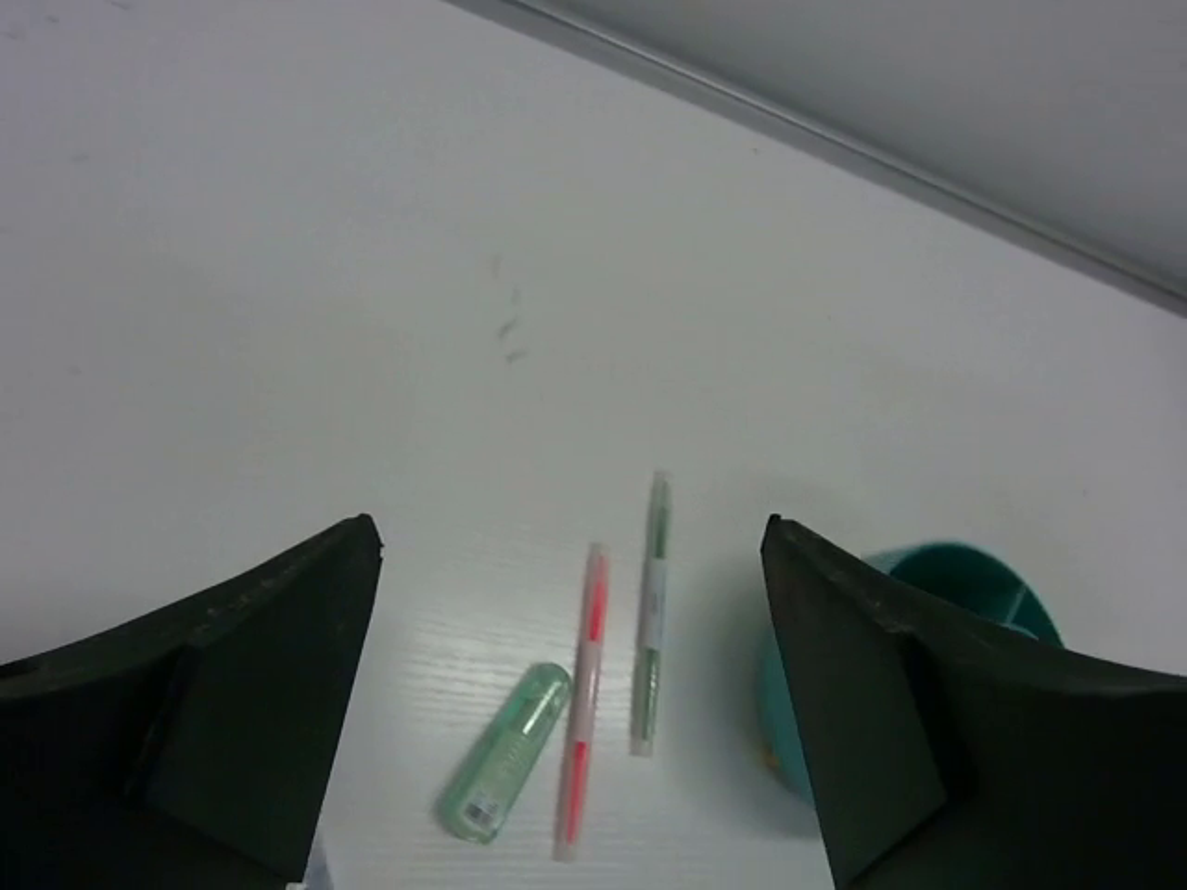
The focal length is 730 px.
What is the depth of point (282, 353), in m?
0.356
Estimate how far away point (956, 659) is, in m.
0.075
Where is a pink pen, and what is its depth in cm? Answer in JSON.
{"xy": [596, 597], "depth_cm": 38.2}
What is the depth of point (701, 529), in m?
0.420
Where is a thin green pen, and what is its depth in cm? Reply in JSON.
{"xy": [644, 696], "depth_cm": 37.7}
